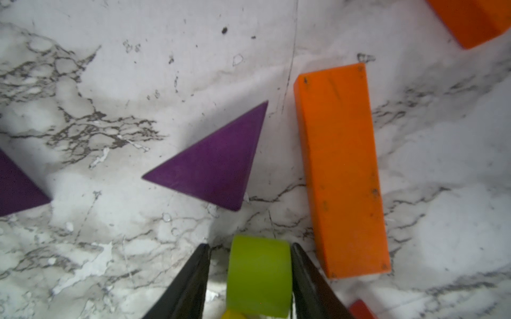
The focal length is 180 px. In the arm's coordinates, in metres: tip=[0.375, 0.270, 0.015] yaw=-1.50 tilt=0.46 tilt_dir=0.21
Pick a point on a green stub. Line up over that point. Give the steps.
Green stub: pixel (260, 276)
Where the gripper would land: (250, 257)
Gap right in the picture ≈ 0.005 m
Gap up in the picture ≈ 0.002 m
Picture right, in the arm's axes = (cos(yaw), sin(yaw)) = (cos(-1.50), sin(-1.50)) = (0.071, -0.997)
Picture up, in the arm's axes = (-sin(yaw), cos(yaw)) = (0.997, 0.071)
Move = gap right * picture right + gap up * picture up = 0.005 * (0.071, -0.997) + 0.002 * (0.997, 0.071) = (0.002, -0.005) m
Goal = tip + move = (0.375, 0.270) + (0.002, -0.005) = (0.377, 0.265) m
Distance to move = sqrt(0.002^2 + (-0.005)^2) = 0.005 m
Lined up before moving (within 0.02 m)? 0.005 < 0.02, so yes
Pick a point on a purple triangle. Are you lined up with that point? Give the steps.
Purple triangle: pixel (215, 162)
Where the gripper would land: (250, 257)
Gap right in the picture ≈ -0.012 m
Gap up in the picture ≈ 0.048 m
Picture right, in the arm's axes = (cos(yaw), sin(yaw)) = (cos(-1.50), sin(-1.50)) = (0.071, -0.997)
Picture up, in the arm's axes = (-sin(yaw), cos(yaw)) = (0.997, 0.071)
Move = gap right * picture right + gap up * picture up = -0.012 * (0.071, -0.997) + 0.048 * (0.997, 0.071) = (0.047, 0.015) m
Goal = tip + move = (0.375, 0.270) + (0.047, 0.015) = (0.422, 0.285) m
Distance to move = sqrt(0.047^2 + 0.015^2) = 0.049 m
Lined up (within 0.02 m)? 0.049 >= 0.02, so no
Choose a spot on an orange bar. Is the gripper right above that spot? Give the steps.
Orange bar: pixel (342, 171)
Where the gripper would land: (250, 257)
Gap right in the picture ≈ 0.041 m
Gap up in the picture ≈ 0.044 m
Picture right, in the arm's axes = (cos(yaw), sin(yaw)) = (cos(-1.50), sin(-1.50)) = (0.071, -0.997)
Picture up, in the arm's axes = (-sin(yaw), cos(yaw)) = (0.997, 0.071)
Move = gap right * picture right + gap up * picture up = 0.041 * (0.071, -0.997) + 0.044 * (0.997, 0.071) = (0.047, -0.038) m
Goal = tip + move = (0.375, 0.270) + (0.047, -0.038) = (0.422, 0.232) m
Distance to move = sqrt(0.047^2 + (-0.038)^2) = 0.060 m
Lined up (within 0.02 m)? 0.060 >= 0.02, so no
